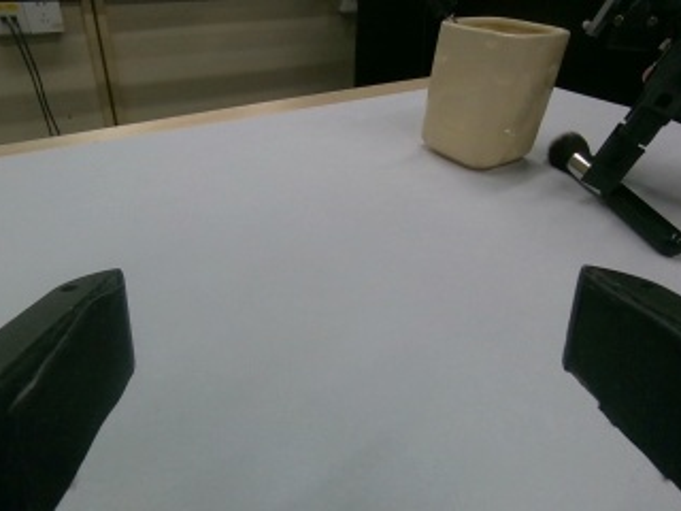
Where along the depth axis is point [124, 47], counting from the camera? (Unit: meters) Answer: 1.308 meters
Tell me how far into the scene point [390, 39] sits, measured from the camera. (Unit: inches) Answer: 52.2 inches
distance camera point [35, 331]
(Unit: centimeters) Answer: 6.4 centimeters
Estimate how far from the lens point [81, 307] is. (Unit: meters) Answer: 0.072 meters
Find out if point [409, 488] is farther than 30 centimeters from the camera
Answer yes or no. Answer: No
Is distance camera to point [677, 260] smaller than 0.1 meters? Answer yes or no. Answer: No
